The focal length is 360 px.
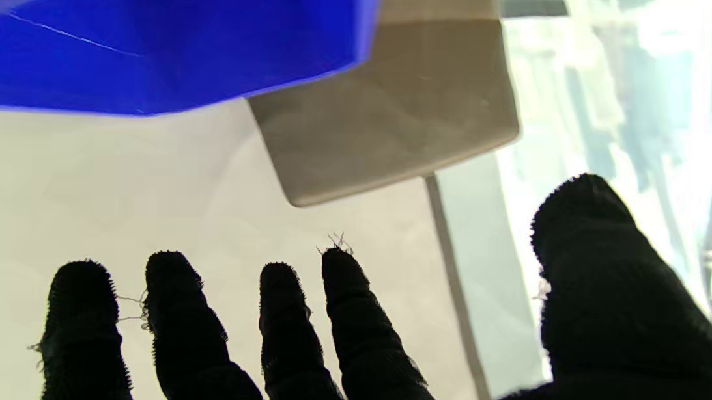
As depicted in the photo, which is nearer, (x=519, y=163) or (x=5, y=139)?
(x=5, y=139)

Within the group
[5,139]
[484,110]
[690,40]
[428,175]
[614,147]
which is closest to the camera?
[5,139]

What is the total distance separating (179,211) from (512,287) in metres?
0.426

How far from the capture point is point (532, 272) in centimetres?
51.1

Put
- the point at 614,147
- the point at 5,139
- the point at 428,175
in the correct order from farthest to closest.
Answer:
the point at 614,147, the point at 428,175, the point at 5,139

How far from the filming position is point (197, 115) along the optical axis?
31.4 cm

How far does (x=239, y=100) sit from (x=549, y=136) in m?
0.439

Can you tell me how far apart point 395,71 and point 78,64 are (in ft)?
0.984

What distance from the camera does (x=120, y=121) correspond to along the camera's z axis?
28.6 cm

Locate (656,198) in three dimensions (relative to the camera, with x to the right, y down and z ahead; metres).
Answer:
(0.589, -0.002, 0.732)

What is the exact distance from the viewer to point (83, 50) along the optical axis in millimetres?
228

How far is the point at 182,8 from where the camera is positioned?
0.296 meters

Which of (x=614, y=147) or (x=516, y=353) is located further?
(x=614, y=147)

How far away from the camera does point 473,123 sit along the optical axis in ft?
1.521

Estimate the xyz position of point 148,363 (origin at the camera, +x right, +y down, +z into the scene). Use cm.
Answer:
(-17.8, 14.1, 29.0)

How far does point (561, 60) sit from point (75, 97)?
2.063 ft

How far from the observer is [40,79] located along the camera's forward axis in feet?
0.618

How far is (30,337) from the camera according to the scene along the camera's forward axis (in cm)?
25.3

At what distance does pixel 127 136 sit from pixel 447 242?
356 millimetres

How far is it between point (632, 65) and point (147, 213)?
886 mm

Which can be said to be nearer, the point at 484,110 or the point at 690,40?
the point at 484,110

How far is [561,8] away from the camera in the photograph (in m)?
0.593

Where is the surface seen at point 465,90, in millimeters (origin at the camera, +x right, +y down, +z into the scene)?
(137, -137, 461)
